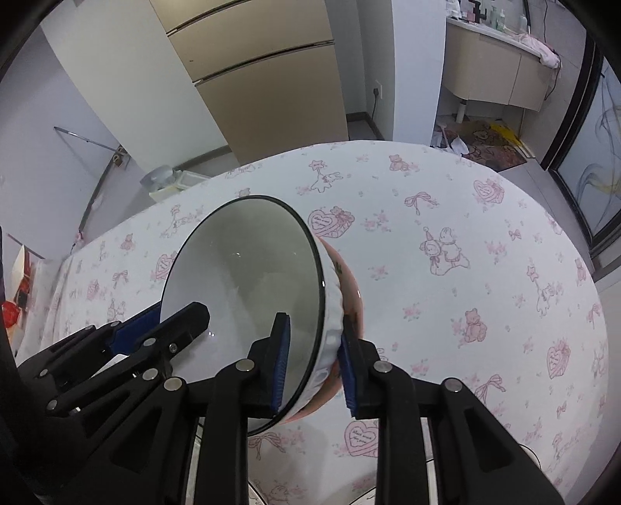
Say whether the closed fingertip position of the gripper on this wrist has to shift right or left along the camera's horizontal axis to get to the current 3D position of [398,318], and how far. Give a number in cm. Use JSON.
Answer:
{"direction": "right", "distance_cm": 7.0}

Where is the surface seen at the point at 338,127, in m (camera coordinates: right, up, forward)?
(0.118, 0.565, 0.901)

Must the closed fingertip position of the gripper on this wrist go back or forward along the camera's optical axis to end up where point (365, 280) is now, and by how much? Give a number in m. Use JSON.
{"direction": "forward", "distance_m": 0.070}

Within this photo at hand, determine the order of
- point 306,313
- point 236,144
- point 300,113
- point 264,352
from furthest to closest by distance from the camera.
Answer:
point 236,144 → point 300,113 → point 306,313 → point 264,352

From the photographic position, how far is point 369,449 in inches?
5.41

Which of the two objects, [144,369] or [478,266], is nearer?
[144,369]

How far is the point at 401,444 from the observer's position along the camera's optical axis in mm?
43

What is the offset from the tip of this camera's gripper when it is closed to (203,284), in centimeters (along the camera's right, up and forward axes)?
(-7.2, 2.0, 1.7)

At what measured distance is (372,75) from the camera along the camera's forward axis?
0.960 metres

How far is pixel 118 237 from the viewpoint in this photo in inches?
11.81

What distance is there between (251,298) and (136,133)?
173.8 centimetres

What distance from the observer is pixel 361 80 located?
112.2cm

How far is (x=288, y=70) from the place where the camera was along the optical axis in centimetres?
63.8

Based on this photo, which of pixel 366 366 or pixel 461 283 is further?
pixel 461 283

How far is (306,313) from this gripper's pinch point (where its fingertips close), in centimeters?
1.5

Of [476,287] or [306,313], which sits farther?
[476,287]

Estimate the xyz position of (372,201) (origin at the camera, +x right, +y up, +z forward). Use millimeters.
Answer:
(63, 59, 233)

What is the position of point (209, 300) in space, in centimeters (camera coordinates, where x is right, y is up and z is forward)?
(-6.8, -2.7, 14.8)

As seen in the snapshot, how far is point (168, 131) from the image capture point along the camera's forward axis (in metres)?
1.205

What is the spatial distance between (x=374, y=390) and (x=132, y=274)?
32.7 cm

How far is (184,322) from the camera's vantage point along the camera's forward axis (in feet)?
0.367

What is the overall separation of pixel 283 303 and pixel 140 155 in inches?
73.29

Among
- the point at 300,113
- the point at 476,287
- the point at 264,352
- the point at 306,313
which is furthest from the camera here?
the point at 300,113

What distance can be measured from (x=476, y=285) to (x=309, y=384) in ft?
0.574

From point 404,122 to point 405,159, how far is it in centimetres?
97.4

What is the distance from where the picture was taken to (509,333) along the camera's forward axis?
0.150 metres

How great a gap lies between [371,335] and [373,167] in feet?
0.604
